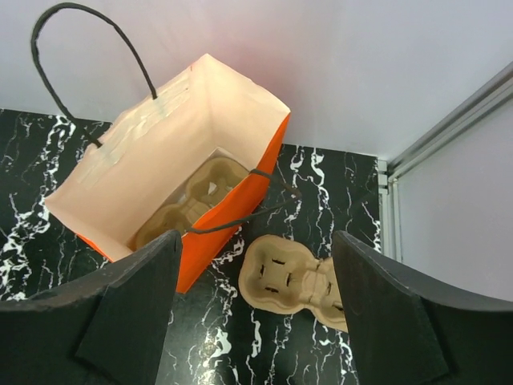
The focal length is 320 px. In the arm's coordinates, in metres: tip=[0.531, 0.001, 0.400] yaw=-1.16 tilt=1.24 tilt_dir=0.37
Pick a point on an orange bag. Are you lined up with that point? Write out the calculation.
Orange bag: pixel (211, 112)
Where the gripper would land if lowered vertically: (233, 292)
Offset right in the image ≈ -0.038 m
Offset up in the image ≈ 0.217 m
Image right, in the arm's axes = (cos(yaw), sin(yaw)) = (cos(-1.16), sin(-1.16)) = (0.399, -0.917)
Image up, in the arm's axes = (-sin(yaw), cos(yaw)) = (0.917, 0.399)
Move = offset right × image right + offset up × image up = -0.038 × (0.399, -0.917) + 0.217 × (0.917, 0.399) = (0.184, 0.121) m
Goal = tip + move = (0.531, 0.001) + (0.184, 0.121) = (0.715, 0.122) m
Length of the move = √(0.184² + 0.121²) = 0.220 m
Lined up (within 0.02 m)? 0.220 ≥ 0.02, so no
